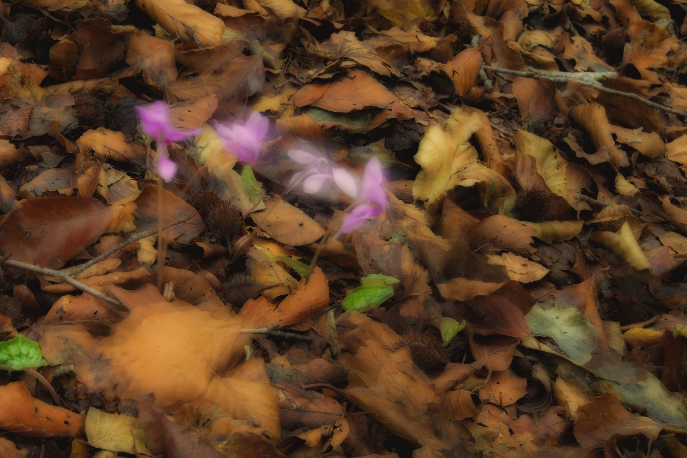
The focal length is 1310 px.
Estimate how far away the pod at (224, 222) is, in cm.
79.0
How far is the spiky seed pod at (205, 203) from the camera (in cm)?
92.2
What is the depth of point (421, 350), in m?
0.805
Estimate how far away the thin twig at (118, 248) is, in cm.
78.2
